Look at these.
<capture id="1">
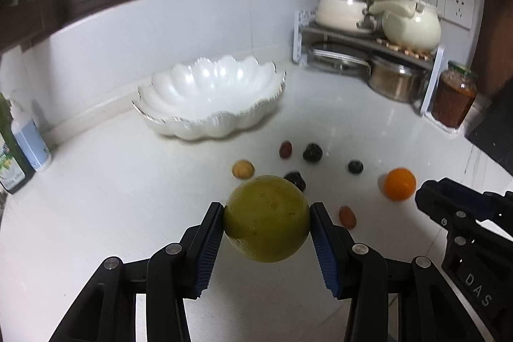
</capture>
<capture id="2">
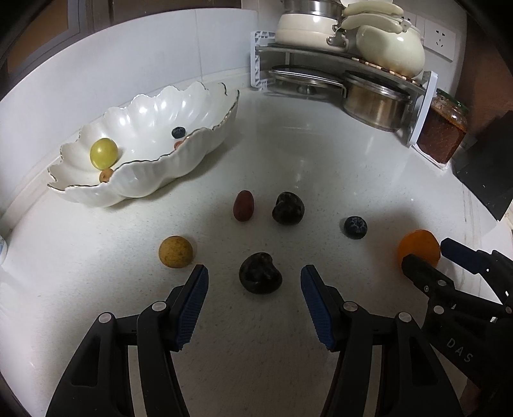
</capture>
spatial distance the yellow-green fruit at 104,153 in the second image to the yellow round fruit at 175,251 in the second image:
20.8cm
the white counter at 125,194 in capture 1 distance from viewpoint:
26.1cm
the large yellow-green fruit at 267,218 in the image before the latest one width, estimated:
4.4cm
